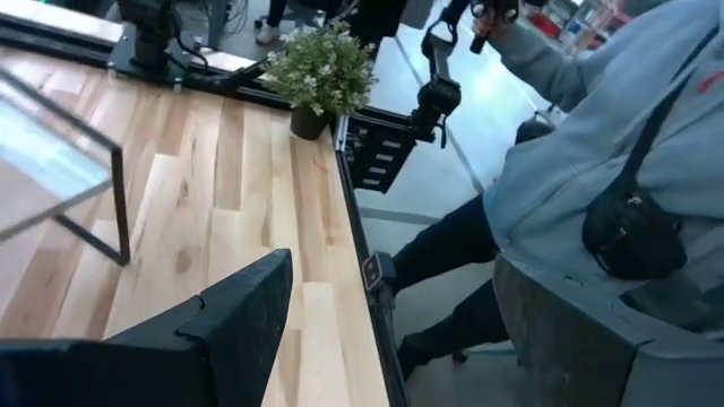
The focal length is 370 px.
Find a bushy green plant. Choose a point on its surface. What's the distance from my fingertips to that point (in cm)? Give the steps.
Where the fingertips would meet: at (398, 270), depth ≈ 11.0 cm
Bushy green plant: at (320, 77), depth ≈ 61.1 cm
Ahead = object depth - fingertip depth = 61.1 - 11.0 = 50.1 cm
Right of the fingertips ≈ -8.3 cm
Down from the fingertips ≈ -23.5 cm
Distance = √(ahead² + right² + down²) = √(50.1² + (-8.3)² + (-23.5)²) = 56.0 cm
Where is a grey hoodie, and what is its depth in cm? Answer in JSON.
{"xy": [609, 88], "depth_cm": 61.4}
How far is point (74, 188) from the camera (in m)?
0.319
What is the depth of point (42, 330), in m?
0.366
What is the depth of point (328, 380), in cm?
44.4
